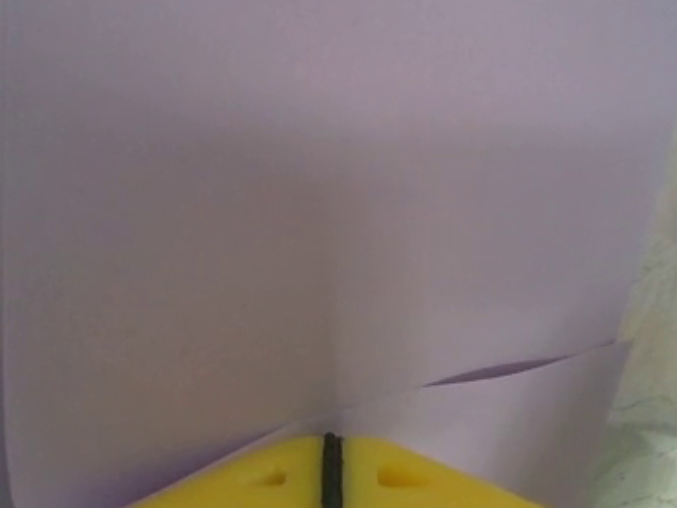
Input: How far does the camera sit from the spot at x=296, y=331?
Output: ~0.086 metres
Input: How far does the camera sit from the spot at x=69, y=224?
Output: ~0.065 metres
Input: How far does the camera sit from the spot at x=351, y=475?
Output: ~0.081 metres
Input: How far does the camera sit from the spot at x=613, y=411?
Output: ~0.143 metres
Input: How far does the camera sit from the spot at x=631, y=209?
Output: ~0.122 metres
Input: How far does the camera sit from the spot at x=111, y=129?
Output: ~0.064 metres
